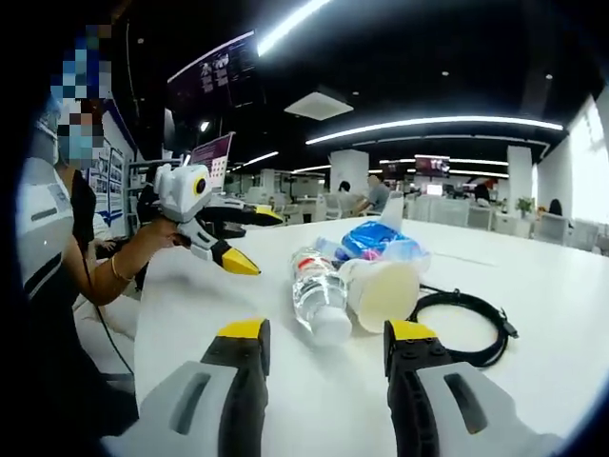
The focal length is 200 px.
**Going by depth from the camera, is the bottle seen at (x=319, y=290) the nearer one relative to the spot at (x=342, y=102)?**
yes

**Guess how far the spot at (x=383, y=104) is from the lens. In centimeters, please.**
It's 319.0 cm away.

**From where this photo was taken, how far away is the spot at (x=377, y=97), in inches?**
Somewhere near 116.9 in.

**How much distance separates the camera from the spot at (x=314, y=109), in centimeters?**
321.8 cm.

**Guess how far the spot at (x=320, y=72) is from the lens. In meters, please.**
That's 2.334 m.

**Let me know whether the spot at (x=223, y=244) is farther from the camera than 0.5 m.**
no

